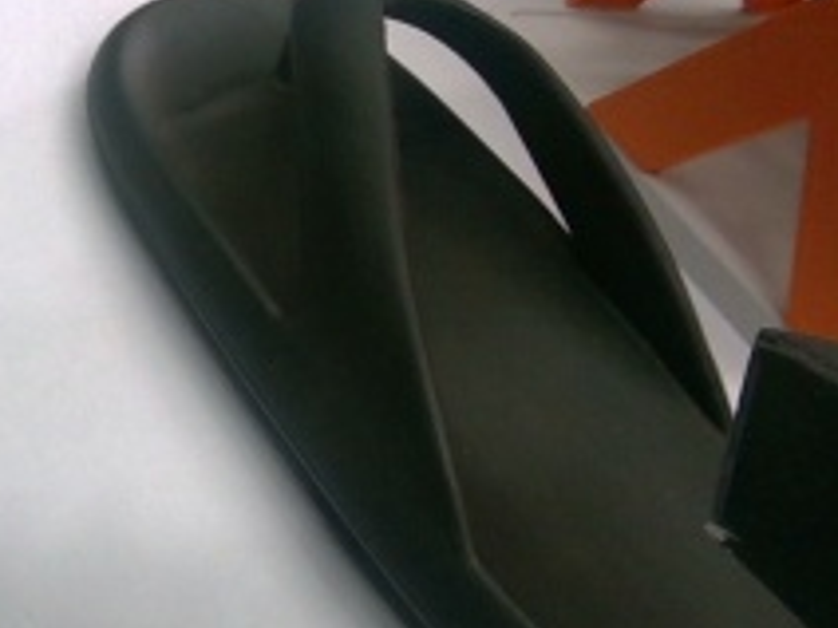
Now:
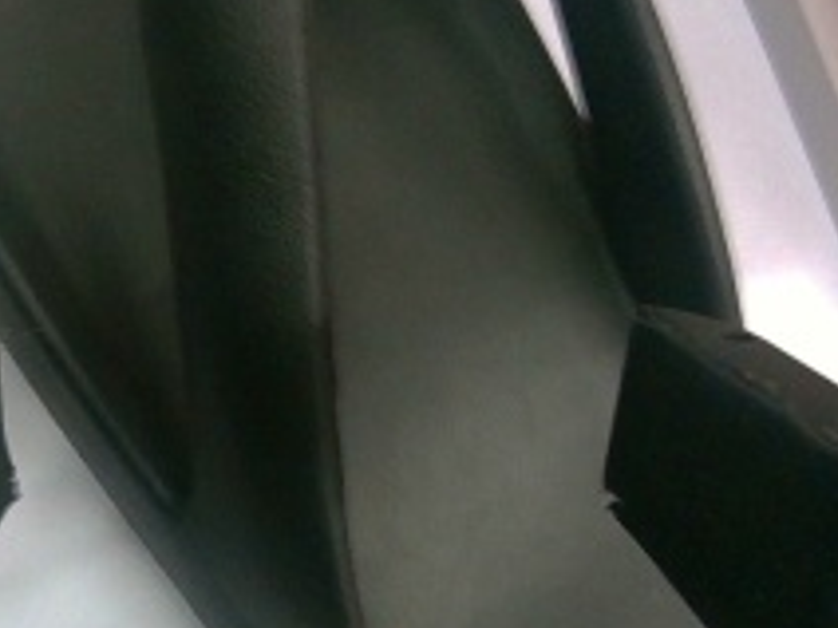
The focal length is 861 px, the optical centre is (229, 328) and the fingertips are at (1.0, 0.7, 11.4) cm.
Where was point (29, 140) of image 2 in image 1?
[201, 181]
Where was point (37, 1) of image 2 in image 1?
[212, 134]
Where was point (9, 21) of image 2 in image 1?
[192, 139]
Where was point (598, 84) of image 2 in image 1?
[574, 203]
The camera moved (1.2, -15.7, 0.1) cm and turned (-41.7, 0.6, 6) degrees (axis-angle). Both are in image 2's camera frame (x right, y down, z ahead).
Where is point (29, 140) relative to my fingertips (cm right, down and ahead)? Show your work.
Match in image 1: (201, 181)
Lens distortion: small
Corrected for the turn = (201, 181) rotated by (41.7, -0.6, -6) degrees = (101, -740)
Shift in y = -740 − 140 = -880 px
Pixels from centre = -740 − 328 = -1068 px
Depth = (focal length × move down − pixels from centre × move ahead) ÷ shift = (861 × (-15.7) − (-1068) × 0.1) ÷ (-880) = (-13517.7 − (-106.8)) ÷ (-880) = -13410.9 ÷ (-880) = 15.2 cm
Right of the camera = (x − centre x) × depth ÷ focal length = (29 − 229) × 15.2 ÷ 861 = -3.5 cm
Down from the camera = (y − centre y) × depth ÷ focal length = (140 − 328) × 15.2 ÷ 861 = -3.3 cm
Offset = (right, down, depth) − fingertips = (-3.5, -3.3, 15.2) − (1.0, 0.7, 11.4) = (-4.5, -4.0, 3.8) cm
Between the fingers? no
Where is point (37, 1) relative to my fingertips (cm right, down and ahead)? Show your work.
Match in image 1: (212, 134)
Lens distortion: small
Corrected for the turn = (212, 134) rotated by (41.7, -0.6, -6) degrees = (105, -866)
Shift in y = -866 − 1 = -867 px
Pixels from centre = -866 − 328 = -1194 px
Depth = (focal length × move down − pixels from centre × move ahead) ÷ shift = (861 × (-15.7) − (-1194) × 0.1) ÷ (-867) = (-13517.7 − (-119.4)) ÷ (-867) = -13398.3 ÷ (-867) = 15.5 cm
Right of the camera = (x − centre x) × depth ÷ focal length = (37 − 229) × 15.5 ÷ 861 = -3.5 cm
Down from the camera = (y − centre y) × depth ÷ focal length = (1 − 328) × 15.5 ÷ 861 = -5.9 cm
Offset = (right, down, depth) − fingertips = (-3.5, -5.9, 15.5) − (1.0, 0.7, 11.4) = (-4.5, -6.6, 4.1) cm
Between the fingers? no
